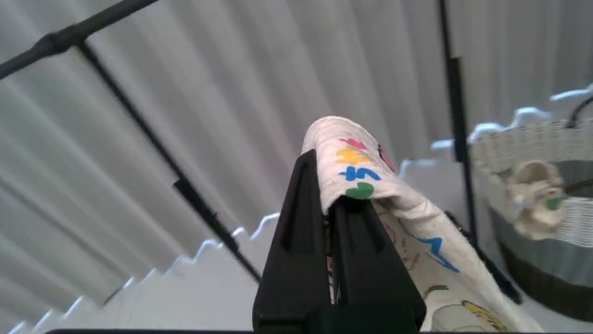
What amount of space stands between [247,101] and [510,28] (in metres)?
1.194

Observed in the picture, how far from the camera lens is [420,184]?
4.828 ft

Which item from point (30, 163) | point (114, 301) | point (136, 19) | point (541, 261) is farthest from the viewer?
point (114, 301)

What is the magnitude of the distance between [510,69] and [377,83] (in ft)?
2.158

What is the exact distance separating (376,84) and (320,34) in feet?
1.107

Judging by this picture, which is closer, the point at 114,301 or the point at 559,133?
the point at 559,133

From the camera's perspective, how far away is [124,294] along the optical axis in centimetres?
170.9

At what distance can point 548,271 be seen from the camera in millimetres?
790

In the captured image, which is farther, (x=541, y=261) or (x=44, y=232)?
(x=44, y=232)

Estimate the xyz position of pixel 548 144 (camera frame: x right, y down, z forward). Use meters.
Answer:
(0.741, -0.079, 0.864)

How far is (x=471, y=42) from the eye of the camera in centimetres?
131.2

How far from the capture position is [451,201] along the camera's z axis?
1327 millimetres

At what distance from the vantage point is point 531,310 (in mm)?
903

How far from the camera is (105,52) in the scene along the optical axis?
1127mm

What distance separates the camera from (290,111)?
1382 millimetres

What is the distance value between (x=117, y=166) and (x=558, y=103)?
220.6cm

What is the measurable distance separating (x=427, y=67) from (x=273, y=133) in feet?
2.485

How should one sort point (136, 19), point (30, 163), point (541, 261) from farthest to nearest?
point (30, 163), point (136, 19), point (541, 261)

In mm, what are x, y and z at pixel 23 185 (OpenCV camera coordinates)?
(-1215, 61, 1344)

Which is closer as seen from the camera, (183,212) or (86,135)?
(86,135)

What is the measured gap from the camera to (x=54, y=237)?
1.525m

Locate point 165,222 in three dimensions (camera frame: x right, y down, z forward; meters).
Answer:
(-0.676, 0.270, 1.582)

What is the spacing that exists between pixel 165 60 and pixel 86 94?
0.353m
